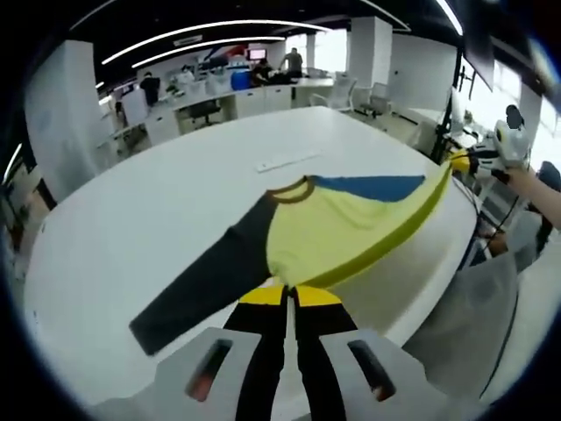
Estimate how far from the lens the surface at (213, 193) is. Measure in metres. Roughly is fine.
0.49 metres or so.
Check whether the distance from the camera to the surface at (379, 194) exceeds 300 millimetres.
Yes
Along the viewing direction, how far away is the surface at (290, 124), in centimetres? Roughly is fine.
Roughly 88 centimetres.
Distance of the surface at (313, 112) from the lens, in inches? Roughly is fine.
About 42 inches from the camera.
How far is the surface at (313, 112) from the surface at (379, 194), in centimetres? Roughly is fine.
About 81 centimetres.
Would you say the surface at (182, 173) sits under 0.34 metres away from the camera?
No
